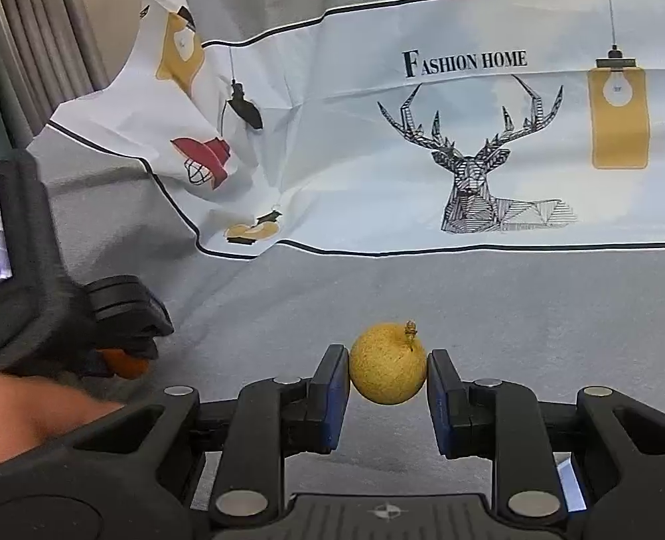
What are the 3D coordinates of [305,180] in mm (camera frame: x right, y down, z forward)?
(-33, -105, 584)

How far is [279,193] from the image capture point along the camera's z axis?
599 millimetres

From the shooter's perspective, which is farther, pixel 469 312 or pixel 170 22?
pixel 170 22

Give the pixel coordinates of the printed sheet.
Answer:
(526,130)

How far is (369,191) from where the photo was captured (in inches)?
20.83

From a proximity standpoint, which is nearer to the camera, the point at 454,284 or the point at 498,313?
the point at 498,313

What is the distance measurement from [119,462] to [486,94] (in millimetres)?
502

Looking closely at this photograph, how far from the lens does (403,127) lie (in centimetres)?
52.5

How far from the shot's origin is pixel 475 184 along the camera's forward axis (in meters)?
0.49

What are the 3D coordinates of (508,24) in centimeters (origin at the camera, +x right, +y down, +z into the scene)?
(17.2, -24.7, 43.2)

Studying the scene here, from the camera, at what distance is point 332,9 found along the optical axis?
48.2cm

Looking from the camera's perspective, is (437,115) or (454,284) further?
(437,115)

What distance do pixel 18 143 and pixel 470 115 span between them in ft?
2.44

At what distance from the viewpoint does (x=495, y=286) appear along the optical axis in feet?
1.24

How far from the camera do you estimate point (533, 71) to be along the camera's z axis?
0.45m

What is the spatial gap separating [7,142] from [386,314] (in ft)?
2.42

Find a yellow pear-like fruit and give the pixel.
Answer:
(387, 363)

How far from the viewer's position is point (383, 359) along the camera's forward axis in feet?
0.43

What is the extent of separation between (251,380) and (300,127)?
1.035 feet
